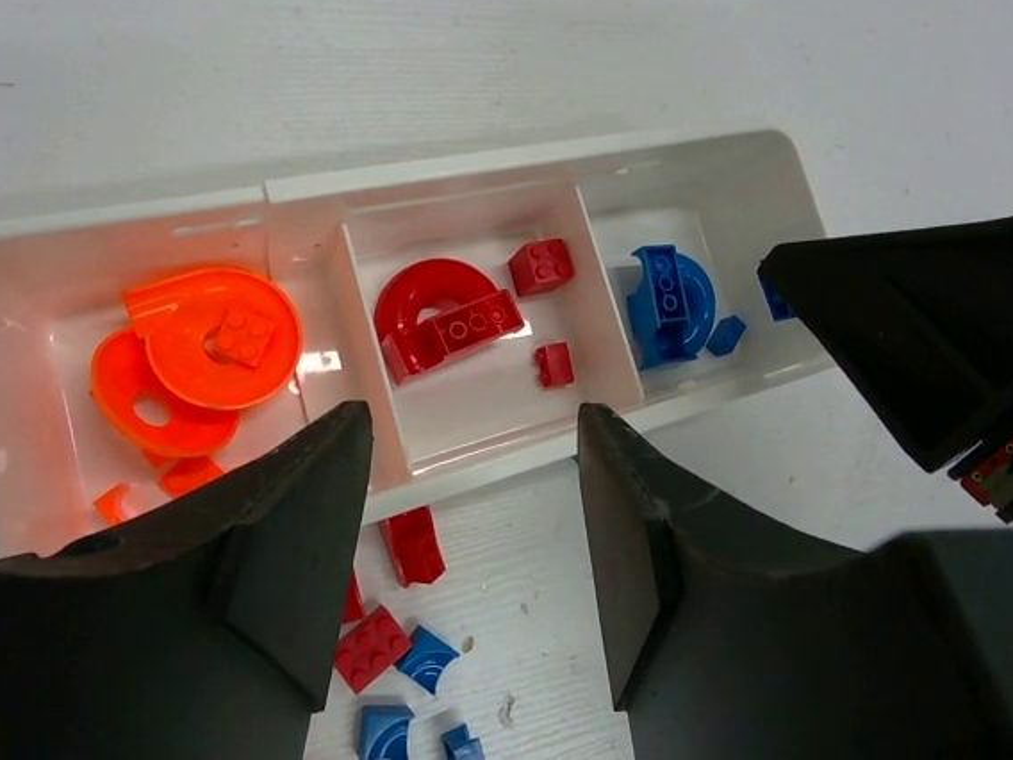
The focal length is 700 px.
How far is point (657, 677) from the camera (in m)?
0.08
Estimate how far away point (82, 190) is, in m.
0.24
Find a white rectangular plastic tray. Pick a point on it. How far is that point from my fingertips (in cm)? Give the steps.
Where the fingertips would meet: at (483, 418), depth ≈ 14.9 cm
White rectangular plastic tray: at (32, 286), depth ≈ 20.1 cm
Ahead = object depth - fingertip depth = 20.1 - 14.9 = 5.2 cm
Right of the fingertips ≈ -13.3 cm
Down from the fingertips ≈ -3.2 cm
Distance = sqrt(ahead^2 + right^2 + down^2) = sqrt(5.2^2 + (-13.3)^2 + (-3.2)^2) = 14.6 cm
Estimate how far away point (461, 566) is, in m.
0.26
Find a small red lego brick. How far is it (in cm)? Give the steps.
Position in the image: (539, 264)
Opposite edges: (513, 275), (569, 258)
Span in pixels = sqrt((569 - 513)^2 + (275 - 258)^2) = 59 px
Physical span ≈ 2.3 cm
Depth = focal length * physical span / span in pixels = 700 * 2.3 / 59 = 27.3 cm
